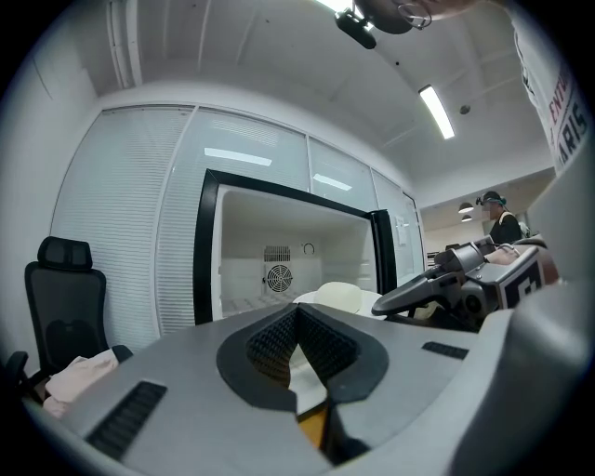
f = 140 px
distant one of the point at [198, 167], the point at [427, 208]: the point at [427, 208]
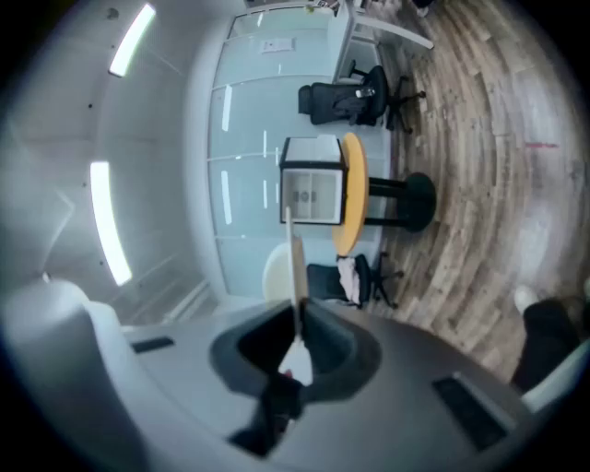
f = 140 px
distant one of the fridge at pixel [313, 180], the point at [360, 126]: the point at [360, 126]
